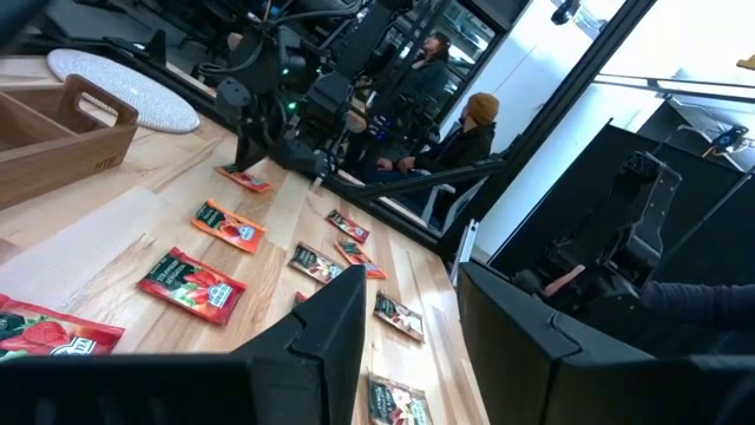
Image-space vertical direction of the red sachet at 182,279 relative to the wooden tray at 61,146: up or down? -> Down
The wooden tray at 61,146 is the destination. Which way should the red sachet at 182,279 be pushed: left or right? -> Left
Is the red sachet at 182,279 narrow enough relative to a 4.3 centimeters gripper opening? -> No
